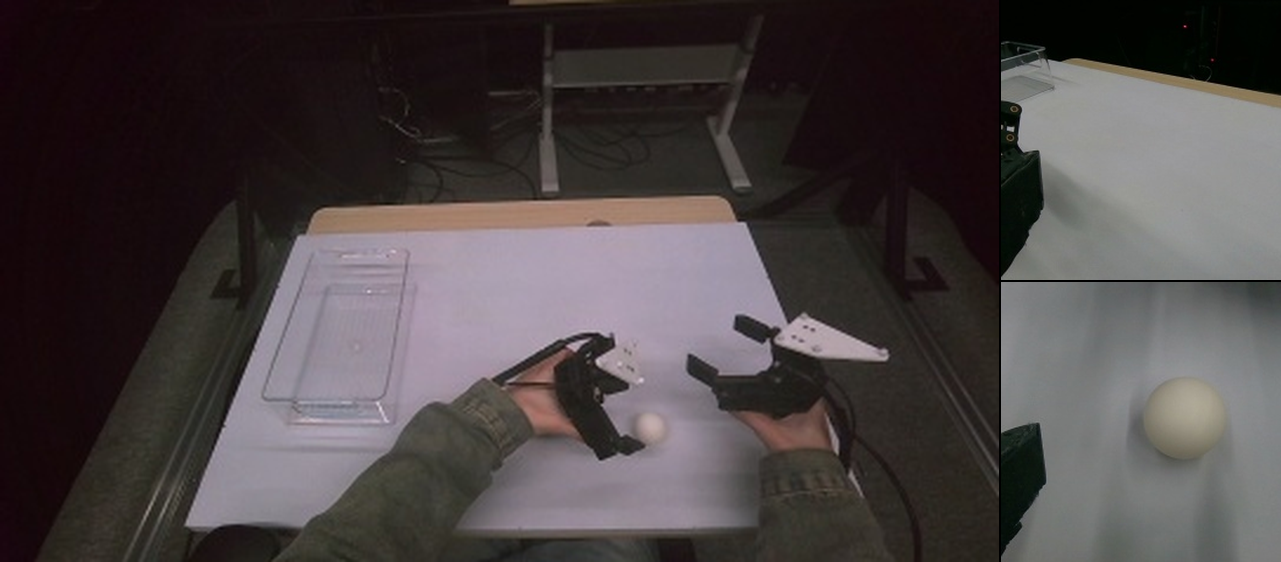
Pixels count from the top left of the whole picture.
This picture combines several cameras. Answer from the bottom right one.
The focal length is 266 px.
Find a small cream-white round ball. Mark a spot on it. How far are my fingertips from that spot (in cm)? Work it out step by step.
Where the fingertips would meet: pixel (1173, 433), depth ~ 11.4 cm
Small cream-white round ball: pixel (1184, 417), depth ~ 11.7 cm
Ahead = object depth - fingertip depth = 11.7 - 11.4 = 0.3 cm
Right of the fingertips ~ 0.6 cm
Down from the fingertips ~ -0.7 cm
Distance = sqrt(ahead**2 + right**2 + down**2) = sqrt(0.3**2 + 0.6**2 + (-0.7)**2) = 1.0 cm
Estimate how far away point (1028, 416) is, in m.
0.154
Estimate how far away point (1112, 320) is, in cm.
18.5
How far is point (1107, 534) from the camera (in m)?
0.128
